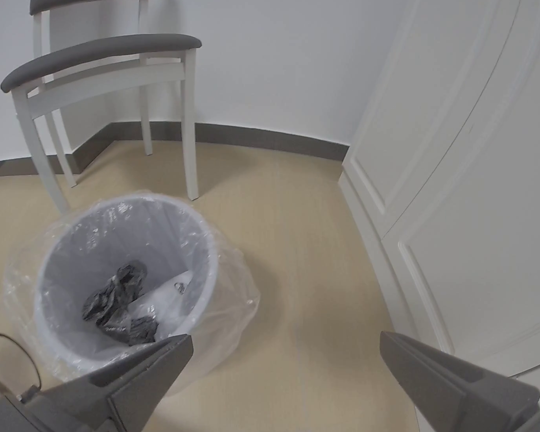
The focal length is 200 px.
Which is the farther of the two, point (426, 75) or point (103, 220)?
point (426, 75)

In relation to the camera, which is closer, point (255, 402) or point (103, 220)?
point (103, 220)

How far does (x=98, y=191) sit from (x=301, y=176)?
768 mm

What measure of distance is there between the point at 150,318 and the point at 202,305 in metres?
0.125

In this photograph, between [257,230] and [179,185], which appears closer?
[257,230]

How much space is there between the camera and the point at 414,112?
40.9 cm

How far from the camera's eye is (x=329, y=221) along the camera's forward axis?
0.668m

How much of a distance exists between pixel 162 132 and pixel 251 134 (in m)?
0.410

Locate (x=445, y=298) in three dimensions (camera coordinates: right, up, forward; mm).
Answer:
(331, -149, 286)

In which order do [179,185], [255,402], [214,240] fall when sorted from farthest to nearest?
[179,185], [255,402], [214,240]

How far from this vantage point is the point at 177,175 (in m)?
0.708

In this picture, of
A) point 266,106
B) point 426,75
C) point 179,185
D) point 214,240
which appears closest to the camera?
point 214,240

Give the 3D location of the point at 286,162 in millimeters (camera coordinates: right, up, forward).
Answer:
(71, 240, 901)

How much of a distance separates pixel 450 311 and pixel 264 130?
0.913 meters

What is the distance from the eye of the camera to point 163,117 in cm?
81.2

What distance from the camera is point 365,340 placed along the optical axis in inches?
15.42

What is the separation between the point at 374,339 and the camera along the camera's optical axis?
0.394 m

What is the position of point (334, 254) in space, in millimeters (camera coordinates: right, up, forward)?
(189, -111, 567)

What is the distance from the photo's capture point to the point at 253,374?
1.040 ft

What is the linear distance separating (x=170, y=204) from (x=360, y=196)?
57.6cm

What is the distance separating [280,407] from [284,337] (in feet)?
0.457

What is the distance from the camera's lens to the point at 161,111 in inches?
31.20

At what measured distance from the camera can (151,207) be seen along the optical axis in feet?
0.886
